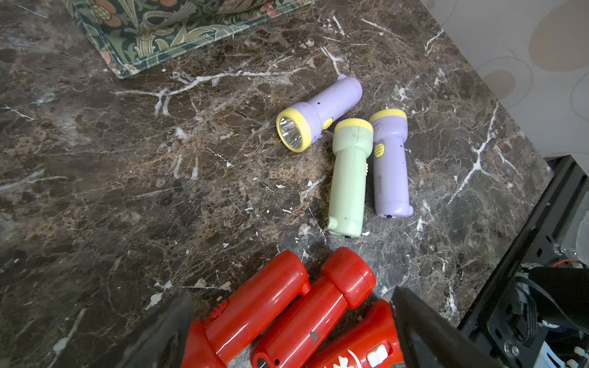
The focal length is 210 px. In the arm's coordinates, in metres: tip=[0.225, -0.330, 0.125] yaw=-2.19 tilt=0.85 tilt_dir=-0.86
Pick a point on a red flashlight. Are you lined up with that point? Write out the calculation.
Red flashlight: pixel (346, 282)
Where the gripper would land if lowered vertically: (265, 284)
Gap right in the image ≈ 0.070 m
Gap up in the image ≈ 0.000 m
Image right, in the arm's axes = (cos(yaw), sin(yaw)) = (cos(-2.19), sin(-2.19)) = (-0.580, -0.814)
Image up, in the arm's axes = (-sin(yaw), cos(yaw)) = (0.814, -0.580)
Move = gap right · image right + gap up · image up = 0.070 · (-0.580, -0.814) + 0.000 · (0.814, -0.580) = (-0.041, -0.057) m
Target = tip + move = (0.225, -0.330) + (-0.041, -0.057) = (0.184, -0.387) m
Distance to move = √((-0.041)² + (-0.057)²) = 0.070 m
Lined up (within 0.02 m)? 0.070 ≥ 0.02, so no
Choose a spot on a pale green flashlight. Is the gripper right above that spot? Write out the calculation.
Pale green flashlight: pixel (352, 133)
Where the gripper would land if lowered vertically: (265, 284)
Gap right in the image ≈ 0.088 m
Gap up in the image ≈ 0.140 m
Image right, in the arm's axes = (cos(yaw), sin(yaw)) = (cos(-2.19), sin(-2.19)) = (-0.580, -0.814)
Image up, in the arm's axes = (-sin(yaw), cos(yaw)) = (0.814, -0.580)
Move = gap right · image right + gap up · image up = 0.088 · (-0.580, -0.814) + 0.140 · (0.814, -0.580) = (0.063, -0.153) m
Target = tip + move = (0.225, -0.330) + (0.063, -0.153) = (0.288, -0.483) m
Distance to move = √(0.063² + (-0.153)²) = 0.165 m
Lined up (within 0.02 m)? 0.165 ≥ 0.02, so no
